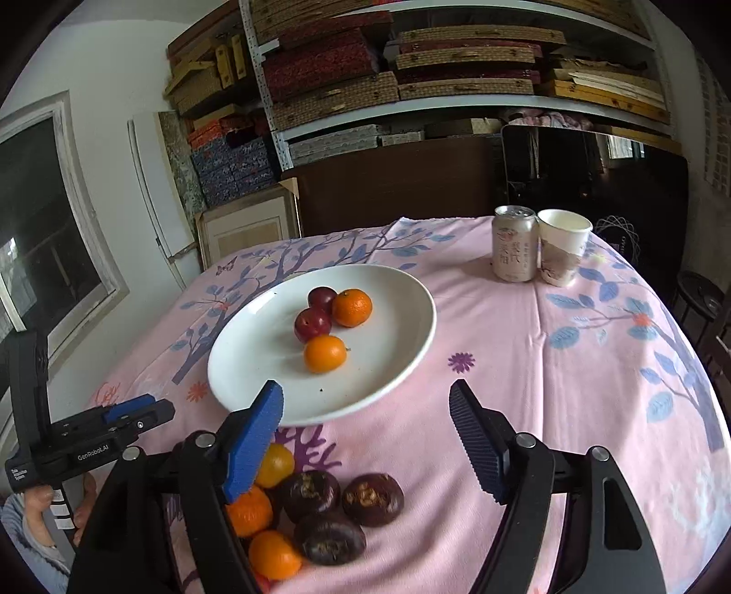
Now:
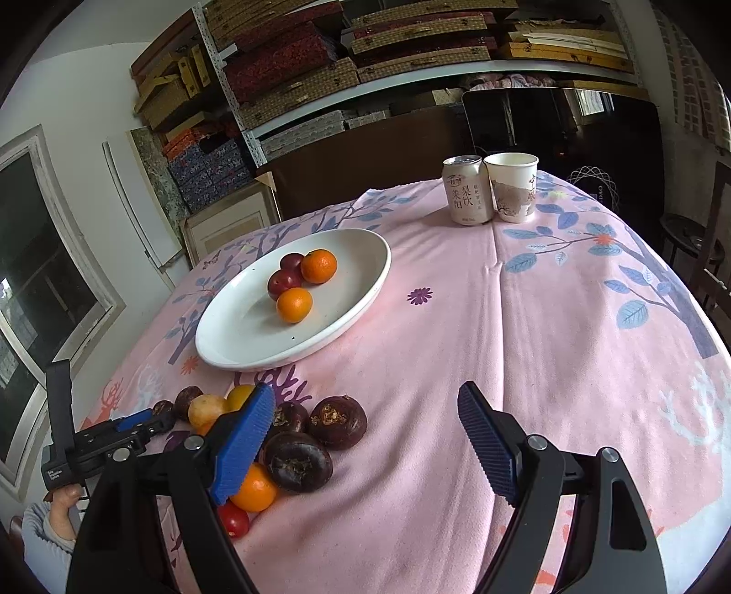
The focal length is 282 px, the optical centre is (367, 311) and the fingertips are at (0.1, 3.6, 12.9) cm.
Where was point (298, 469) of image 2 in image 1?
[332, 548]
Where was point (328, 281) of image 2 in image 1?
[360, 325]
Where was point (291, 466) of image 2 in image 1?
[324, 545]
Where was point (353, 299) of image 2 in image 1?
[390, 358]
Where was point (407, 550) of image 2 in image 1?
out of view
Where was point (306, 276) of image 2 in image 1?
[337, 316]
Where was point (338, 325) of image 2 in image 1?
[377, 390]
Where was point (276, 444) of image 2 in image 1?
[310, 525]
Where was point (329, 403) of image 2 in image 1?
[366, 480]
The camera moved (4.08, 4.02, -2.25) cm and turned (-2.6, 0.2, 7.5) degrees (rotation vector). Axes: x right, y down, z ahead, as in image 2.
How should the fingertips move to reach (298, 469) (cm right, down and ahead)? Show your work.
Match in image 1: (332, 548)
Lens distortion: too large to triangulate
Depth by eye ≈ 15.4 cm
Right of the camera ≈ -4.3 cm
Down from the camera ≈ 10.0 cm
From the fingertips = (right, down, depth) − fingertips = (-4.3, 10.0, 15.4) − (0.1, 3.6, 12.9) = (-4.4, 6.4, 2.5) cm
Would the fingertips close on that exact spot? no
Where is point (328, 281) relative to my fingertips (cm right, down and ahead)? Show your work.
Match in image 1: (360, 325)
Lens distortion: small
Corrected for the turn = (360, 325) rotated by (2.6, -0.2, -7.5) degrees = (360, 313)
Shift in x = 360 − 328 = 32 px
Pixels from centre = 360 − 367 = -7 px
Depth = (focal length × move right − pixels from centre × move ahead) ÷ shift = (282 × 4.08 − (-7) × (-2.25)) ÷ 32 = (1150.56 − 15.75) ÷ 32 = 1134.81 ÷ 32 = 35.5 cm
Right of the camera = (x − centre x) × depth ÷ focal length = (328 − 367) × 35.5 ÷ 282 = -4.9 cm
Down from the camera = (y − centre y) × depth ÷ focal length = (281 − 311) × 35.5 ÷ 282 = -3.8 cm
From the fingertips = (right, down, depth) − fingertips = (-4.9, -3.8, 35.5) − (0.1, 3.6, 12.9) = (-5.0, -7.4, 22.6) cm
Would the fingertips close on that exact spot? no
